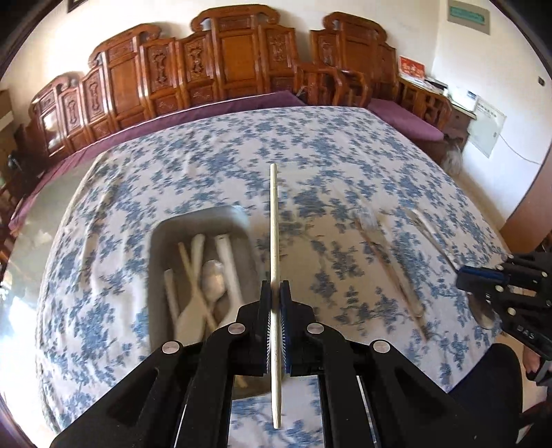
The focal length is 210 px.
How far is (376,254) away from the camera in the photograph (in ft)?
0.888

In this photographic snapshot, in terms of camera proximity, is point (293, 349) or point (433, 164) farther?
point (433, 164)

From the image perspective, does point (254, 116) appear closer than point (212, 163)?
No

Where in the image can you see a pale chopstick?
(273, 213)

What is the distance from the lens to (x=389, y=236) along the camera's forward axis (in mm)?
290

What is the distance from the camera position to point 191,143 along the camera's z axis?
0.469 meters

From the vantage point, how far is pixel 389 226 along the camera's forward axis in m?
0.302

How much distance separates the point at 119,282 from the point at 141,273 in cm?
4.2

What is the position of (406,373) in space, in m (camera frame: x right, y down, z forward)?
(0.043, 0.046, 0.049)

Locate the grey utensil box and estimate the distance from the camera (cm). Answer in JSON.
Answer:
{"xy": [154, 248], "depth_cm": 22.2}

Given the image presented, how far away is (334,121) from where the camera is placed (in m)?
0.550

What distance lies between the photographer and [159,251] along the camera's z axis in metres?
0.233

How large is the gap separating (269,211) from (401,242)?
21.0cm

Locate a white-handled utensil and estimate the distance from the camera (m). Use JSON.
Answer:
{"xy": [428, 228], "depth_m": 0.300}

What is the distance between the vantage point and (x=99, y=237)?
11.39 inches

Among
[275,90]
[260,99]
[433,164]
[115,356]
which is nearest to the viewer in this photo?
[115,356]

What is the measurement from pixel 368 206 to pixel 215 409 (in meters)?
0.348

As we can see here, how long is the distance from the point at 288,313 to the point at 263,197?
26.7 cm

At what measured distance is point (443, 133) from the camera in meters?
0.933

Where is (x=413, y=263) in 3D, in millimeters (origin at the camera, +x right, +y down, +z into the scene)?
(201, 42, 260)
